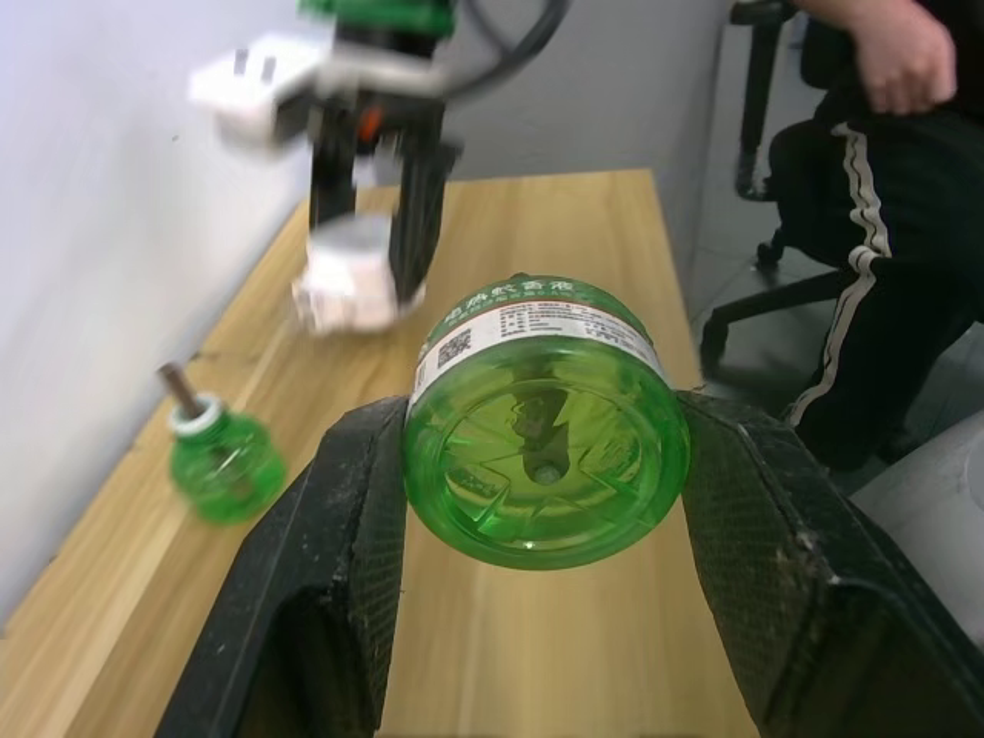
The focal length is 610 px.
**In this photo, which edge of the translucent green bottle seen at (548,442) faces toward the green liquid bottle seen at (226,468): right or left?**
left

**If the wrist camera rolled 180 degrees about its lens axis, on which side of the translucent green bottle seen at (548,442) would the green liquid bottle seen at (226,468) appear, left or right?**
right

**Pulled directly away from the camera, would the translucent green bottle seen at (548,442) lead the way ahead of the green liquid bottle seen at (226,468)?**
no

